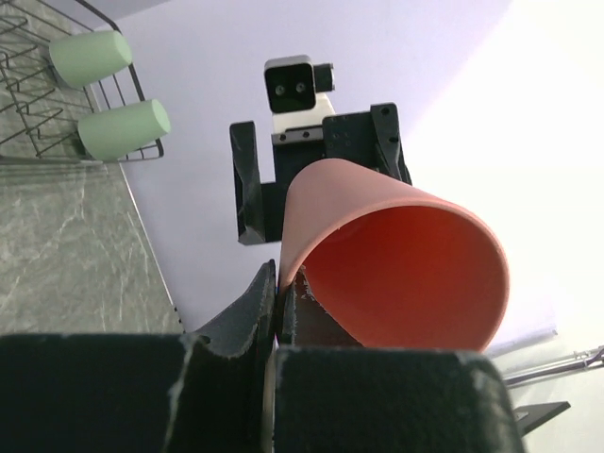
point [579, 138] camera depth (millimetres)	794
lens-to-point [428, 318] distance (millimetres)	161
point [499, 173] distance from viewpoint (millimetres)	809
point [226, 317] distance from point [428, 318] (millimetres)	103
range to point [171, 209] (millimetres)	834
